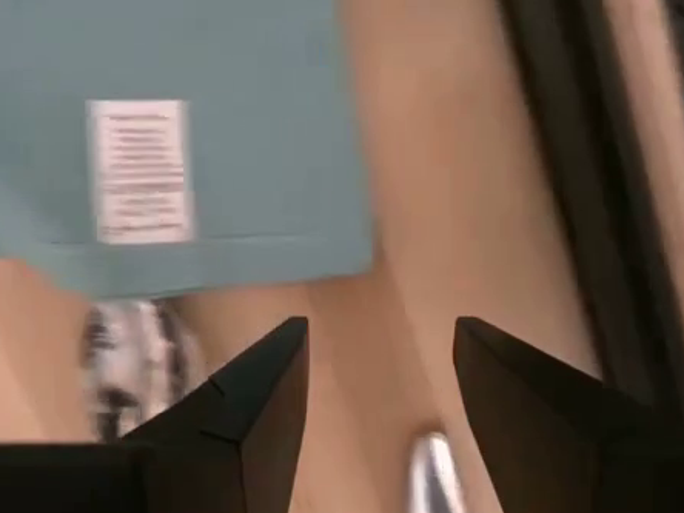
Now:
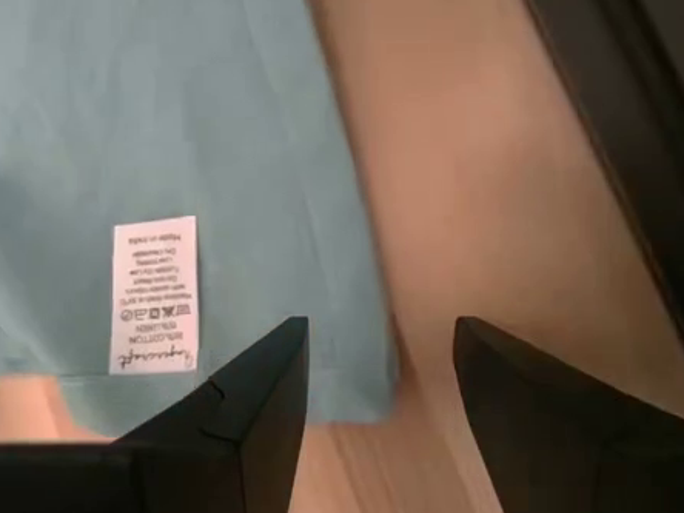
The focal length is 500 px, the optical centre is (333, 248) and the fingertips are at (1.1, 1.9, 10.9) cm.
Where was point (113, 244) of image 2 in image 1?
[88, 119]
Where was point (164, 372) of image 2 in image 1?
[157, 242]
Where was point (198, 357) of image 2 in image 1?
[194, 230]
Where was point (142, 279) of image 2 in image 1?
[127, 156]
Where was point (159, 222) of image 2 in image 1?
[144, 103]
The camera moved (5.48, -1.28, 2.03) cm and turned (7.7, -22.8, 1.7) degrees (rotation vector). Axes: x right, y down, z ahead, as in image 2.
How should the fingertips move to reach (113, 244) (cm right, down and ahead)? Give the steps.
In image 1: (88, 119)
Lens distortion: small
With the camera's turn undone = (88, 119) rotated by (-7.7, 22.8, -1.7) degrees = (305, 202)
Parallax in x = 305 - 113 = 192 px
Pixels from centre = 305 - 333 = -28 px
Depth = (focal length × move right - pixels from centre × move ahead) / parallax = (500 × 5.48 - (-28) × 2.03) / 192 = (2740 - (-56.84)) / 192 = 2796.84 / 192 = 14.6 cm
Right of the camera = (x - centre x) × depth / focal length = (113 - 333) × 14.6 / 500 = -6.4 cm
Down from the camera = (y - centre y) × depth / focal length = (244 - 248) × 14.6 / 500 = -0.1 cm
Offset = (right, down, depth) - fingertips = (-6.4, -0.1, 14.6) - (1.1, 1.9, 10.9) = (-7.5, -2.0, 3.7) cm
Between the fingers? no
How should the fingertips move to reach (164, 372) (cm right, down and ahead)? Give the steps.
In image 1: (157, 242)
Lens distortion: small
With the camera's turn undone = (157, 242) rotated by (-7.7, 22.8, -1.7) degrees = (363, 311)
Parallax in x = 363 - 164 = 199 px
Pixels from centre = 363 - 333 = 30 px
Depth = (focal length × move right - pixels from centre × move ahead) / parallax = (500 × 5.48 - 30 × 2.03) / 199 = (2740 - 60.9) / 199 = 2679.1 / 199 = 13.5 cm
Right of the camera = (x - centre x) × depth / focal length = (164 - 333) × 13.5 / 500 = -4.6 cm
Down from the camera = (y - centre y) × depth / focal length = (372 - 248) × 13.5 / 500 = 3.3 cm
Offset = (right, down, depth) - fingertips = (-4.6, 3.3, 13.5) - (1.1, 1.9, 10.9) = (-5.7, 1.4, 2.6) cm
Between the fingers? no
